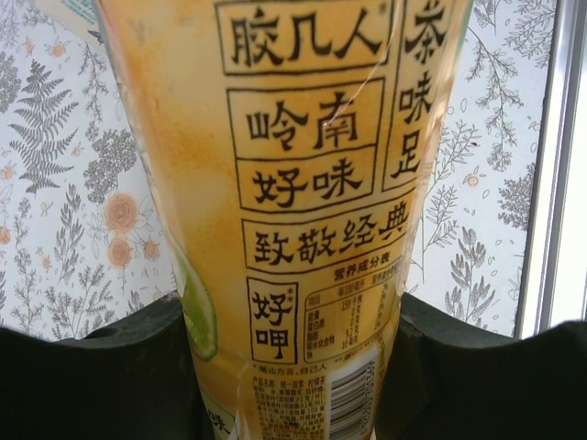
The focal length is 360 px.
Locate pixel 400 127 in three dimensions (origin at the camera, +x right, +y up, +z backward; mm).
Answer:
(17, 15, -56)

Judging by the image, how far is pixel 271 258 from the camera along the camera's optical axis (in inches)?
2.43

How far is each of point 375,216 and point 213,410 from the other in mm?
68

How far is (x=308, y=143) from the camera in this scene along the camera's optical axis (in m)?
0.052

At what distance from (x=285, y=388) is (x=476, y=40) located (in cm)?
33.1

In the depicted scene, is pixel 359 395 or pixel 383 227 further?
pixel 359 395

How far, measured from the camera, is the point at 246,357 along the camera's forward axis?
0.245 feet

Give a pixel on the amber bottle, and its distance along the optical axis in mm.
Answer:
(302, 182), 55 mm

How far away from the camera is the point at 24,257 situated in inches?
16.06

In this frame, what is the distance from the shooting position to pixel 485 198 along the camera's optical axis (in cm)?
29.1

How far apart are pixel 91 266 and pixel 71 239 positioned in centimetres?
3.9

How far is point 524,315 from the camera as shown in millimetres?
280

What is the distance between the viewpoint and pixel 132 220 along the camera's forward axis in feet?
1.227

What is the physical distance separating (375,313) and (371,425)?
0.141 feet

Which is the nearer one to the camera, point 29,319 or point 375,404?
point 375,404

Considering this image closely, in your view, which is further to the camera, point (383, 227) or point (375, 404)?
point (375, 404)

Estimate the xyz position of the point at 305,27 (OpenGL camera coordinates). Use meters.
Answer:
(0.002, 0.024, -0.045)

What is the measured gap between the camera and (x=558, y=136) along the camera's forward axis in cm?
28.1
